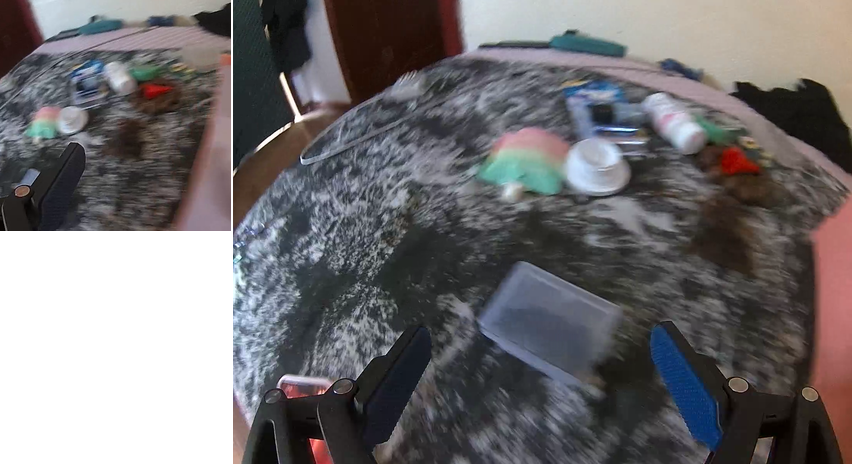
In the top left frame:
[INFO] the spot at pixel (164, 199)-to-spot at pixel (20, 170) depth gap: 11.0 centimetres
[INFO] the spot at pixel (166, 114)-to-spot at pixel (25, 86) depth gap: 22.0 centimetres
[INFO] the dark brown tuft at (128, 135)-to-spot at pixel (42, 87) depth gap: 19.8 centimetres
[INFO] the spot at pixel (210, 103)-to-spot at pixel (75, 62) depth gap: 24.8 centimetres
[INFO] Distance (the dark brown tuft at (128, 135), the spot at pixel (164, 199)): 13.4 centimetres
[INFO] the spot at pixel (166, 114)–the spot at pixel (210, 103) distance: 8.5 centimetres
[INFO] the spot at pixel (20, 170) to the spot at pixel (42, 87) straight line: 26.1 centimetres
